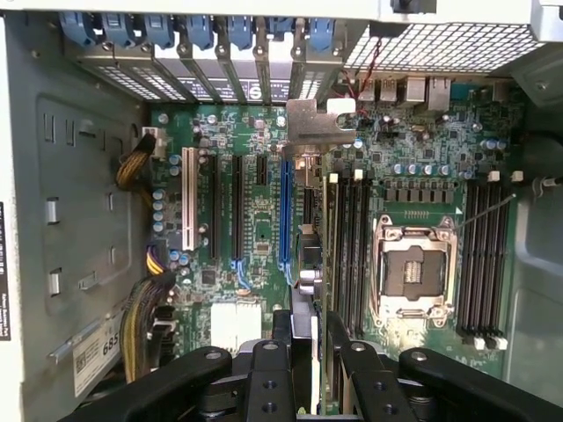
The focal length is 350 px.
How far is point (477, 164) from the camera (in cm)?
30.1
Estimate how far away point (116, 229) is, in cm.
25.3
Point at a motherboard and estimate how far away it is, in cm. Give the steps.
Pixel: (233, 210)
Opposite edges: (153, 210), (513, 235)
Apparent size = sqrt((513 - 153)^2 + (235 - 210)^2) = 361 px
Actual size ≈ 31.7 cm
Depth = focal length * actual size / apparent size = 350 * 31.7 / 361 = 30.7 cm
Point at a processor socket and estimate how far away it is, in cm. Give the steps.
Pixel: (415, 258)
Opposite edges: (412, 317), (414, 227)
Apparent size = sqrt((414 - 412)^2 + (317 - 227)^2) = 90 px
Actual size ≈ 8.2 cm
Depth = focal length * actual size / apparent size = 350 * 8.2 / 90 = 31.9 cm
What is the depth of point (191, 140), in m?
0.293
